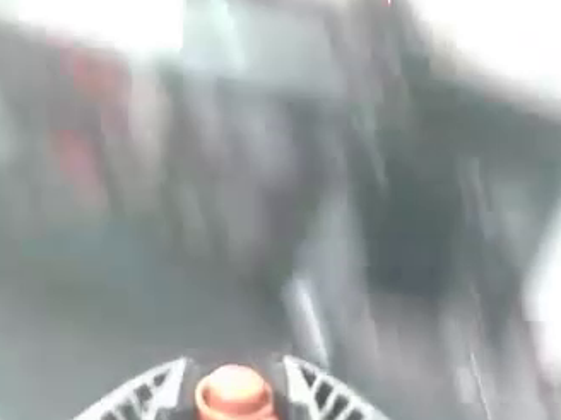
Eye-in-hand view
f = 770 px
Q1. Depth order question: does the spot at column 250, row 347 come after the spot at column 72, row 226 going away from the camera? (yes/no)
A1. No

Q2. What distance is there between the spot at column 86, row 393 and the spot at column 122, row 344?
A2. 4.9 cm

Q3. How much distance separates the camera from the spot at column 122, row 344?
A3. 51.0 cm

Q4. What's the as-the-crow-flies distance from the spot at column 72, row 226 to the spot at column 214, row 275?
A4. 12.3 cm

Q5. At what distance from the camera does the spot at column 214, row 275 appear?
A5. 58.8 cm

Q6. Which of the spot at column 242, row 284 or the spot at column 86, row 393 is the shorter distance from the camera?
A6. The spot at column 86, row 393

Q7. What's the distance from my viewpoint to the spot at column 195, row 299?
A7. 56.1 cm

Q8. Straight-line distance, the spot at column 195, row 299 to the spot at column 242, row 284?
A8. 4.0 cm

